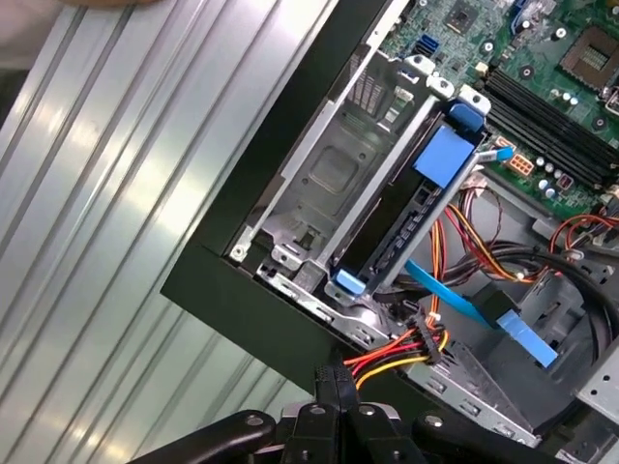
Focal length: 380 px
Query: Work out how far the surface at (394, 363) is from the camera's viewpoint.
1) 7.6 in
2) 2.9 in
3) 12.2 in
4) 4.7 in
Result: 1)
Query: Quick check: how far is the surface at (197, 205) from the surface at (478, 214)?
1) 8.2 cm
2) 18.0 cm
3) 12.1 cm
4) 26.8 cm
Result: 4)
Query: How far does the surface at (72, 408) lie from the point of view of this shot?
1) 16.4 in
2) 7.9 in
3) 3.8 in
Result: 1)
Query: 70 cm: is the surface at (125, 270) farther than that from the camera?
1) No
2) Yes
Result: 1)
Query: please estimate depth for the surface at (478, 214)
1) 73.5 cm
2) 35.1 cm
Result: 2)
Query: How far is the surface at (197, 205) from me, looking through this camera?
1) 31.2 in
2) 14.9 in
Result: 2)
